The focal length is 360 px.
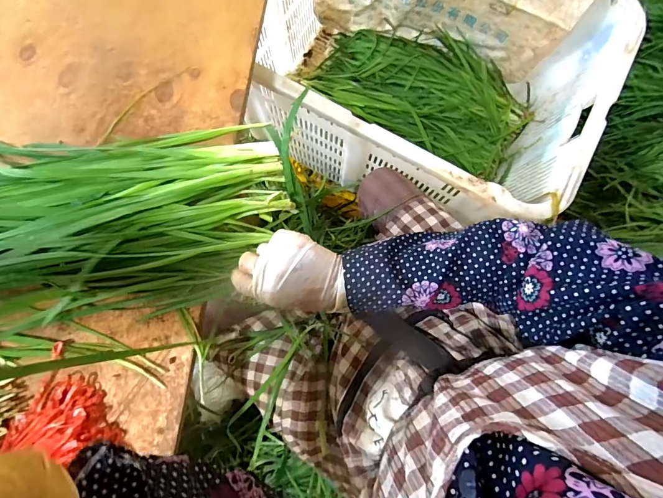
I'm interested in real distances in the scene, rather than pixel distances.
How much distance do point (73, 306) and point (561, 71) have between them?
97.4 cm

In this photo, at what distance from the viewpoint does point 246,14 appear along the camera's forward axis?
506mm

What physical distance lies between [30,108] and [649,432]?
672 mm

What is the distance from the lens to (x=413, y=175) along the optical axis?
64.9cm

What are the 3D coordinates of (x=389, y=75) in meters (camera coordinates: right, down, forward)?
(0.145, -0.438, 0.901)

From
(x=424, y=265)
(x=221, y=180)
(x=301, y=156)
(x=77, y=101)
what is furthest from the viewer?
(x=301, y=156)

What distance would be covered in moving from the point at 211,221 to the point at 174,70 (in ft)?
0.820

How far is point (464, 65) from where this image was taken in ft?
2.700

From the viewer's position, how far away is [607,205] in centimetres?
90.6

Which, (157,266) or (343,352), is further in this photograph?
(343,352)

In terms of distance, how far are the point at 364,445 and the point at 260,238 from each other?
264 mm

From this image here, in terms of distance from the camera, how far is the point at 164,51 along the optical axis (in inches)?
19.36

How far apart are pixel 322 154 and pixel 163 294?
47.4 cm

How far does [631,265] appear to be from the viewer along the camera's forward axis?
0.902ft

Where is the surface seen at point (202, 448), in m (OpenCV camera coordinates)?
(-0.314, 0.485, 0.869)

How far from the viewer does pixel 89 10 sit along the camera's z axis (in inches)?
19.72

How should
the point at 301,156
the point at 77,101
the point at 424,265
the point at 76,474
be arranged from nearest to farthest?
the point at 76,474, the point at 424,265, the point at 77,101, the point at 301,156

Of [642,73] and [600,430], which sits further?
[642,73]

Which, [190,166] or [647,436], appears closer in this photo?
[647,436]

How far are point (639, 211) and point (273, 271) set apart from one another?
3.217 feet

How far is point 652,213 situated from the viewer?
2.864 feet

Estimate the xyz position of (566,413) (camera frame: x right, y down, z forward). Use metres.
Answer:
(0.126, 0.089, 0.192)

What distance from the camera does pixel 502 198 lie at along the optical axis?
532 millimetres
